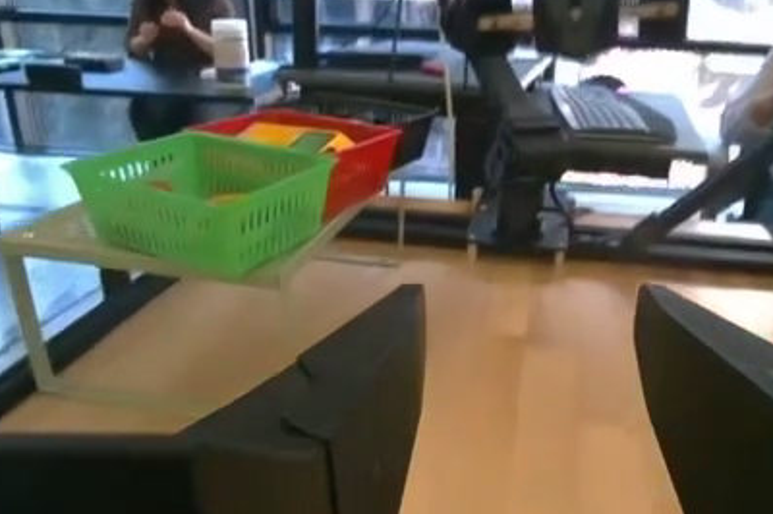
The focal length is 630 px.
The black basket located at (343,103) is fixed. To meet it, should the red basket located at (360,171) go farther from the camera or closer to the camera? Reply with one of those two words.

farther

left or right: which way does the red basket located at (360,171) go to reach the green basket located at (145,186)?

left

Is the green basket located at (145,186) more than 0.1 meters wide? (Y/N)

Y

